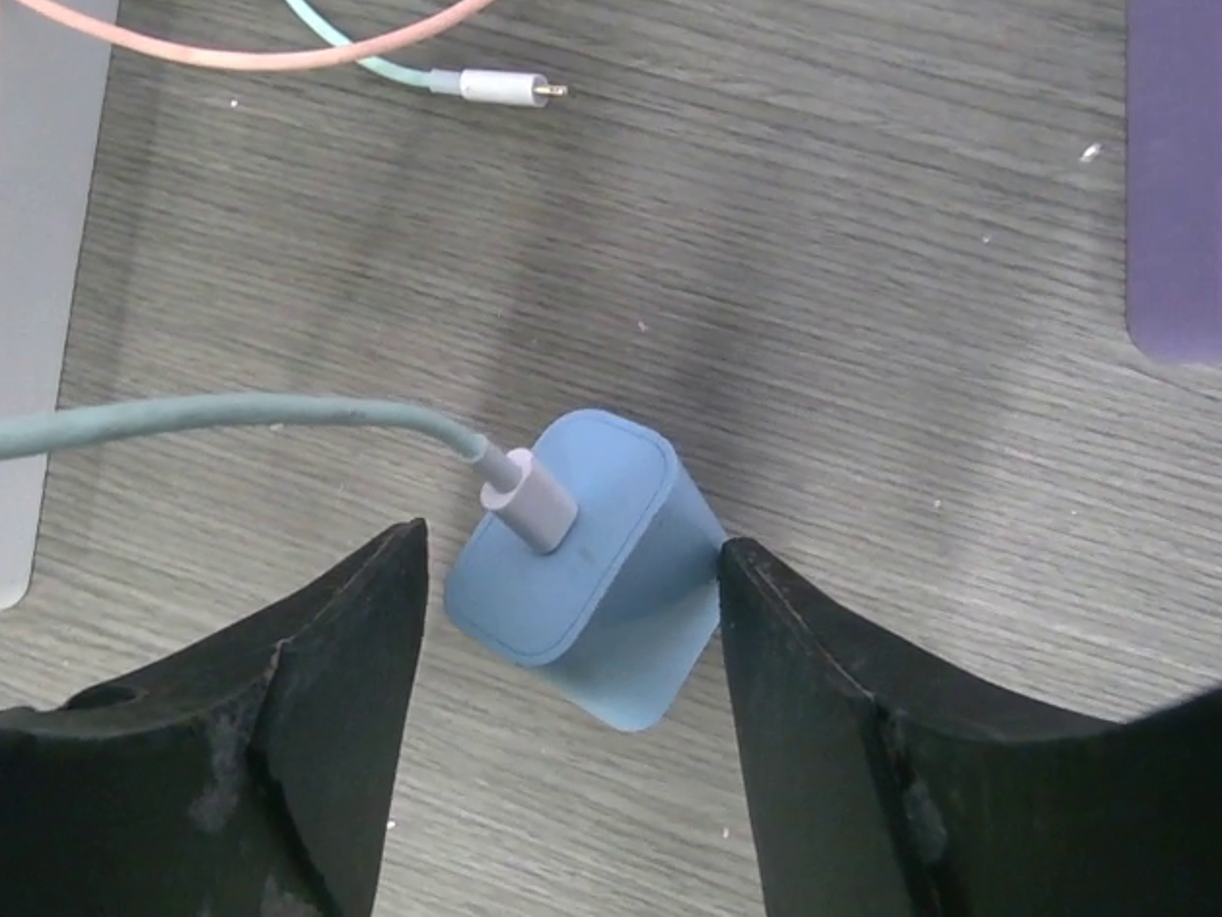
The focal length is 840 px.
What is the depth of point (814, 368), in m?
0.17
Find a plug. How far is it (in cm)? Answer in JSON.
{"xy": [590, 610], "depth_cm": 12.7}
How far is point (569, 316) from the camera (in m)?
0.18
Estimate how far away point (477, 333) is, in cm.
17.9
